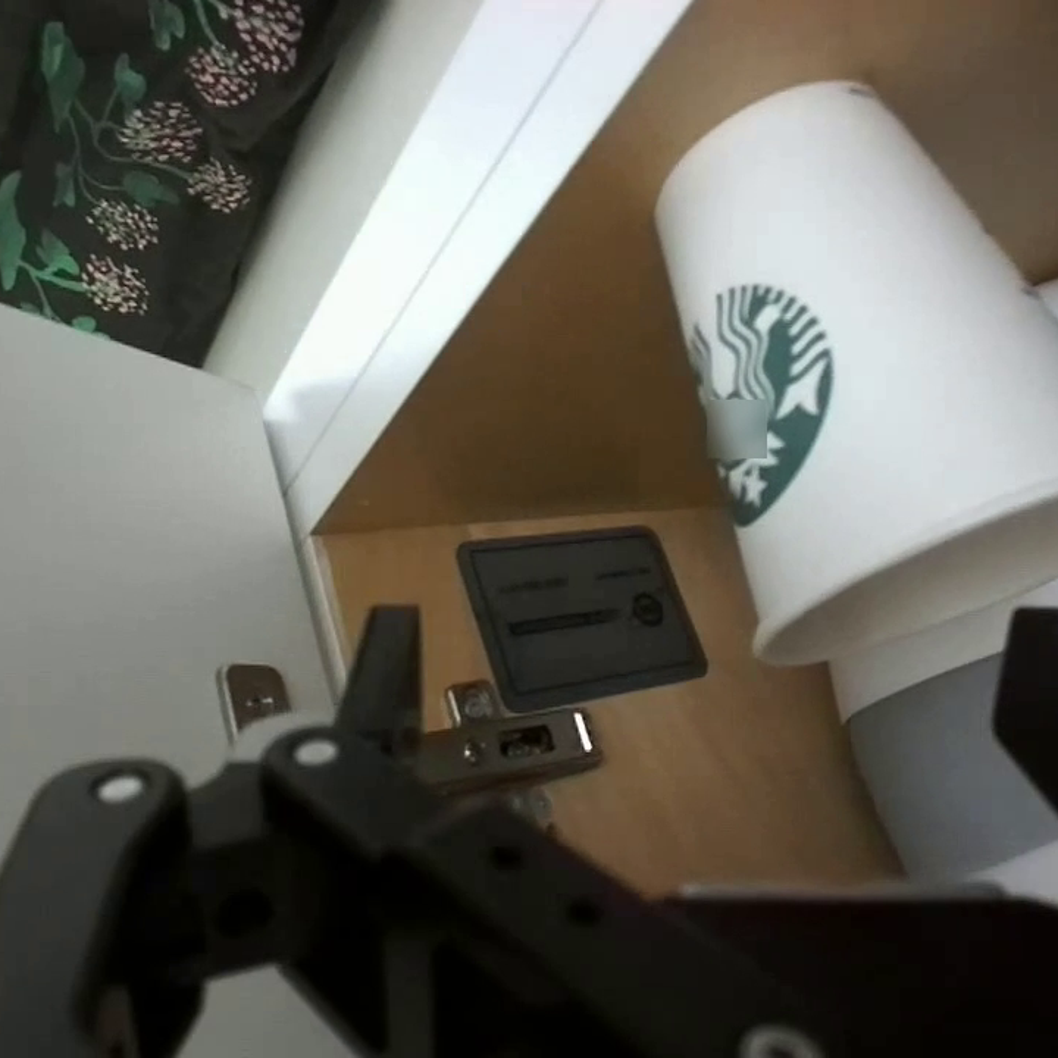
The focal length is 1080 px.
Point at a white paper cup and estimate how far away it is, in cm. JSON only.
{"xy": [964, 468], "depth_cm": 17.0}
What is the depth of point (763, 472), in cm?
18.8
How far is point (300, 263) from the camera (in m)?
1.201
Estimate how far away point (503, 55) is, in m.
0.221
